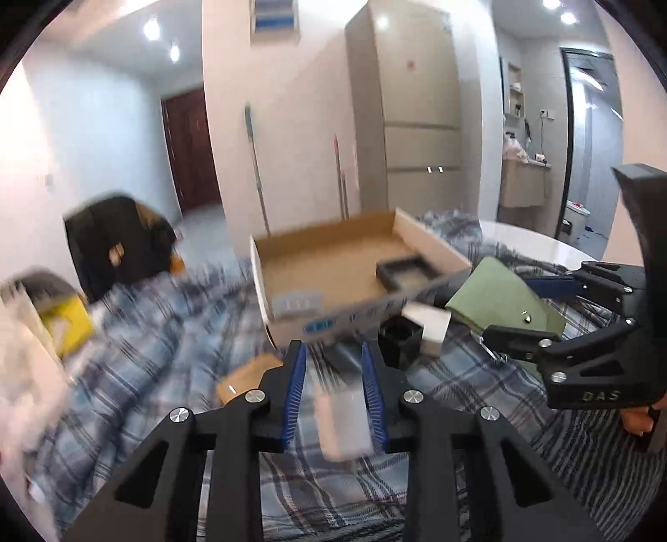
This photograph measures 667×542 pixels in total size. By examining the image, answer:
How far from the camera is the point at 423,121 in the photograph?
1120 millimetres

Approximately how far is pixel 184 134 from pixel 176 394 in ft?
14.463

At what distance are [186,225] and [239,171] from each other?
234.8cm

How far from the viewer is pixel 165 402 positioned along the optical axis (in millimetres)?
184

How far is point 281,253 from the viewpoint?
38.2 centimetres

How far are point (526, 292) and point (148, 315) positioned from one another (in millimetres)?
412

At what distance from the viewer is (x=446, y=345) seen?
0.230m

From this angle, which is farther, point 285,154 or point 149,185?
point 149,185

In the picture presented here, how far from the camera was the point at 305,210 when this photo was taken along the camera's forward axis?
5.583 feet

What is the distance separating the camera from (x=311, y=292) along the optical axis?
22.8 cm

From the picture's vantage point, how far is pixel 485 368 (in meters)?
0.196

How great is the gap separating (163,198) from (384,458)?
13.282 feet

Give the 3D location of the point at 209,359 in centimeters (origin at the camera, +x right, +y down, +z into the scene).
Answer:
(-11.9, 7.4, 21.7)

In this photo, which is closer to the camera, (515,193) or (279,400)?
(279,400)

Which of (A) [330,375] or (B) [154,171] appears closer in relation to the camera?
(A) [330,375]

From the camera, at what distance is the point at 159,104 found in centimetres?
261.5

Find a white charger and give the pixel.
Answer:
[342, 417]

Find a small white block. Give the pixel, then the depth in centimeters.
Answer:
(430, 325), 22.7 centimeters

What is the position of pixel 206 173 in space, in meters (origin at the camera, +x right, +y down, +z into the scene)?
(-2.042, -1.755, 3.521)
